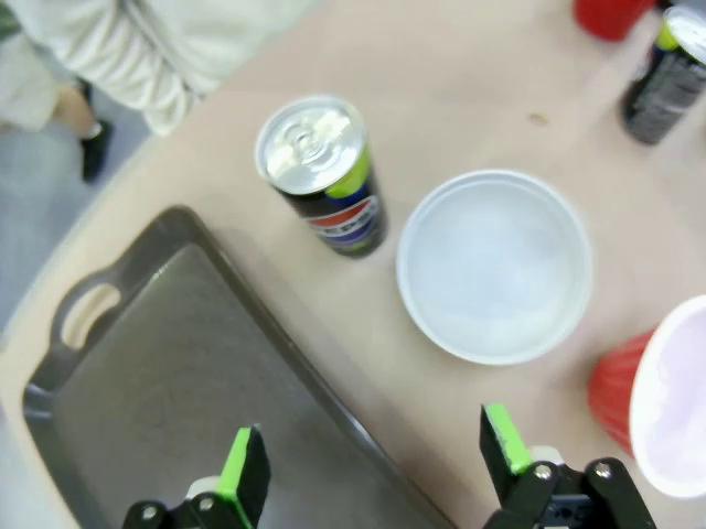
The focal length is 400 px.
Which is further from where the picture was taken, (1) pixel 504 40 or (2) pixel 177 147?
(2) pixel 177 147

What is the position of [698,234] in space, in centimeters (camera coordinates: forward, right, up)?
(22.8, 27.2, 2.9)

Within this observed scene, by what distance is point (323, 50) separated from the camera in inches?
12.64

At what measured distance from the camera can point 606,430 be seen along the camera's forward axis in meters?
0.198

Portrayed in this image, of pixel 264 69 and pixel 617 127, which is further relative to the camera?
pixel 264 69

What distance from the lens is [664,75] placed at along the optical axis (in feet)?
0.571

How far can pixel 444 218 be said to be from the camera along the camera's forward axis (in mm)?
245

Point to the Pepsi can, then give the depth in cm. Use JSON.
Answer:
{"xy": [327, 177], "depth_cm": 17.0}

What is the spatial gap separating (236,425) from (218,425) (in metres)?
0.015

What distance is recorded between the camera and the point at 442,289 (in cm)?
25.9

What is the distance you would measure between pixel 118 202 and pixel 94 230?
1.54 inches

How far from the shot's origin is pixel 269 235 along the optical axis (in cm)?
29.4

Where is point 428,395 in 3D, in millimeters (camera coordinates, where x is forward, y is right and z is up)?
(250, 50, -82)

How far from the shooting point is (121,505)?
0.270 meters

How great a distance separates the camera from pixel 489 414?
11.9 cm

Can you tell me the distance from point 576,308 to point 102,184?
1.673m

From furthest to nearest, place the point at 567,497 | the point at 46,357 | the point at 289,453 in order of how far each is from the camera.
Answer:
the point at 46,357 → the point at 289,453 → the point at 567,497

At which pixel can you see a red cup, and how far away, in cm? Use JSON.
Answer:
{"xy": [662, 397], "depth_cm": 13.2}

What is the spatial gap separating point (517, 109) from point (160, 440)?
15.14 inches

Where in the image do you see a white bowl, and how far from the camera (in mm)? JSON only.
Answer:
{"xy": [494, 266], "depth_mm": 258}
